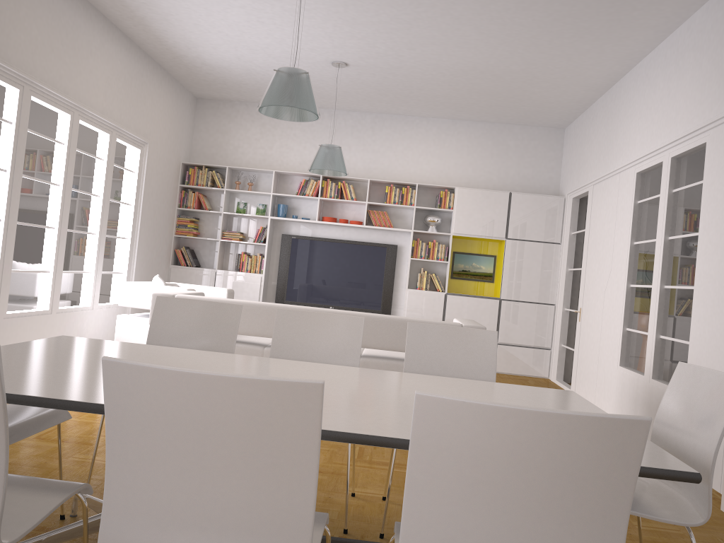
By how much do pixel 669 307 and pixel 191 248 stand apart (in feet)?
21.0

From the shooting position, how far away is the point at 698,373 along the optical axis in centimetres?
236

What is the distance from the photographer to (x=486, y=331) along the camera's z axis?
330cm

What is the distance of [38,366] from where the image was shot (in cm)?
218

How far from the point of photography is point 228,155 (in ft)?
30.2

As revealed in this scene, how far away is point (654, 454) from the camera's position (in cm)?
180

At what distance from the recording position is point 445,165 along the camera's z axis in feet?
29.6

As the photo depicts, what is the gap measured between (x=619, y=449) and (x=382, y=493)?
7.52 feet

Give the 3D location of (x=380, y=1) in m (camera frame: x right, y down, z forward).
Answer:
(0.16, -2.21, 5.39)

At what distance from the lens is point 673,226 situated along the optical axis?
5137mm

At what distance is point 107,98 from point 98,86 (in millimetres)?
226

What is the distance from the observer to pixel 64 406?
1747mm

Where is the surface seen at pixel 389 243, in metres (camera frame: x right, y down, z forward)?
(0.40, -0.21, 8.93)

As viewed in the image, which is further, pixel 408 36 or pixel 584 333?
pixel 584 333

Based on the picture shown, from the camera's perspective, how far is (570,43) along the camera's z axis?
5877 millimetres

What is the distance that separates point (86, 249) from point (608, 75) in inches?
227

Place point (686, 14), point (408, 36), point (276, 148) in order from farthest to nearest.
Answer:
point (276, 148)
point (408, 36)
point (686, 14)

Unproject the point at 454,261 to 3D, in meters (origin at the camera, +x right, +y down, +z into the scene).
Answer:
(1.31, 0.04, 8.86)

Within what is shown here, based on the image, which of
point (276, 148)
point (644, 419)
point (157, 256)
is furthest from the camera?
point (276, 148)

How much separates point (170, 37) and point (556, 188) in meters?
5.46

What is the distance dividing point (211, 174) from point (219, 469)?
7960mm

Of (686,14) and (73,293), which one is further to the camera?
(73,293)

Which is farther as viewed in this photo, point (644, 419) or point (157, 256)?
point (157, 256)
